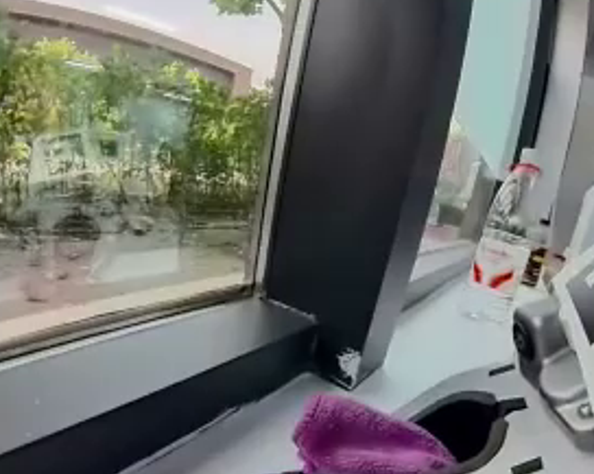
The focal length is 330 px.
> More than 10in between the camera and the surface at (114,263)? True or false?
False.
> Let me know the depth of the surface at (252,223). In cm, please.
Roughly 30cm.
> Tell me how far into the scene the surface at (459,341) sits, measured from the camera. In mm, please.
Roughly 413mm.
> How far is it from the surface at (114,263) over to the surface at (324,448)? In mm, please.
Roughly 181mm.
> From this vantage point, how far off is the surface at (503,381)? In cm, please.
Roughly 13cm.
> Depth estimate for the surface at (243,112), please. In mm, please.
Roughly 273mm.
